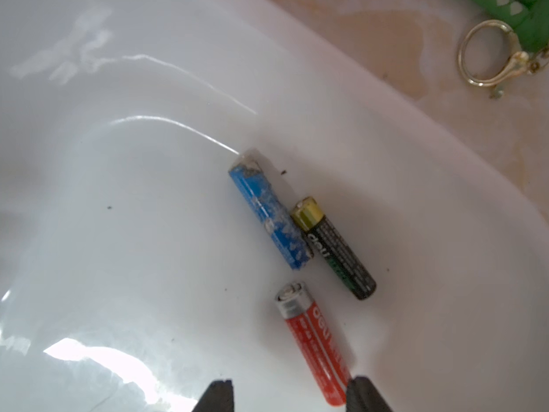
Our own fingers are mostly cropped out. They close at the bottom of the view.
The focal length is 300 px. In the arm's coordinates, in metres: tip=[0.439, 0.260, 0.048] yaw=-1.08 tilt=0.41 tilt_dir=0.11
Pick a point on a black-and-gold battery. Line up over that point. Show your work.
Black-and-gold battery: pixel (326, 241)
Where the gripper would land: (277, 356)
Offset right in the image ~ 0.017 m
Offset up in the image ~ 0.048 m
Image right, in the arm's axes = (cos(yaw), sin(yaw)) = (cos(-1.08), sin(-1.08)) = (0.471, -0.882)
Image up, in the arm's axes = (-sin(yaw), cos(yaw)) = (0.882, 0.471)
Move = offset right * image right + offset up * image up = 0.017 * (0.471, -0.882) + 0.048 * (0.882, 0.471) = (0.050, 0.008) m
Goal = tip + move = (0.439, 0.260) + (0.050, 0.008) = (0.489, 0.268) m
Length of the move = sqrt(0.050**2 + 0.008**2) = 0.051 m
Lined up before the move (within 0.02 m)? 0.051 >= 0.02, so no
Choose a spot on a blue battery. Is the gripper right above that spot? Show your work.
Blue battery: pixel (246, 174)
Where the gripper would land: (277, 356)
Offset right in the image ~ -0.013 m
Offset up in the image ~ 0.069 m
Image right, in the arm's axes = (cos(yaw), sin(yaw)) = (cos(-1.08), sin(-1.08)) = (0.471, -0.882)
Image up, in the arm's axes = (-sin(yaw), cos(yaw)) = (0.882, 0.471)
Move = offset right * image right + offset up * image up = -0.013 * (0.471, -0.882) + 0.069 * (0.882, 0.471) = (0.055, 0.044) m
Goal = tip + move = (0.439, 0.260) + (0.055, 0.044) = (0.494, 0.304) m
Length of the move = sqrt(0.055**2 + 0.044**2) = 0.070 m
Lined up (within 0.02 m)? 0.070 >= 0.02, so no
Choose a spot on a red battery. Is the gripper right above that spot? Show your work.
Red battery: pixel (297, 305)
Where the gripper would land: (277, 356)
Offset right in the image ~ 0.006 m
Offset up in the image ~ 0.025 m
Image right, in the arm's axes = (cos(yaw), sin(yaw)) = (cos(-1.08), sin(-1.08)) = (0.471, -0.882)
Image up, in the arm's axes = (-sin(yaw), cos(yaw)) = (0.882, 0.471)
Move = offset right * image right + offset up * image up = 0.006 * (0.471, -0.882) + 0.025 * (0.882, 0.471) = (0.025, 0.006) m
Goal = tip + move = (0.439, 0.260) + (0.025, 0.006) = (0.464, 0.266) m
Length of the move = sqrt(0.025**2 + 0.006**2) = 0.026 m
Lined up (within 0.02 m)? 0.026 >= 0.02, so no
